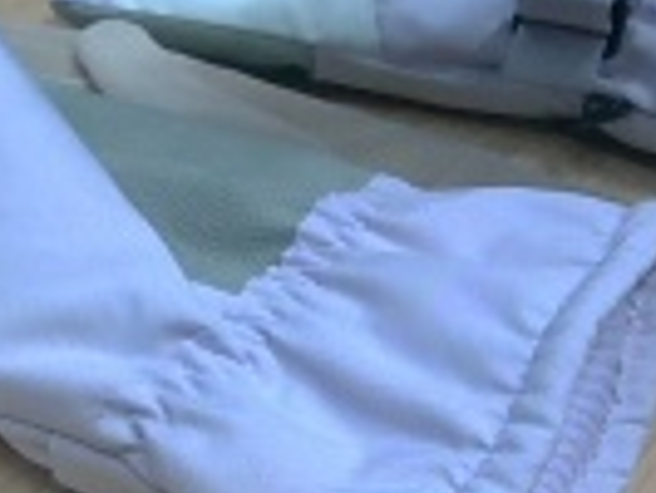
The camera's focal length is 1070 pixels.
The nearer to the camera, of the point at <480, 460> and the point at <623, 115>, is the point at <480, 460>.
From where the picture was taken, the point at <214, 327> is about 17.3 centimeters away.
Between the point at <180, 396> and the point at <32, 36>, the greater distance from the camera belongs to the point at <32, 36>.
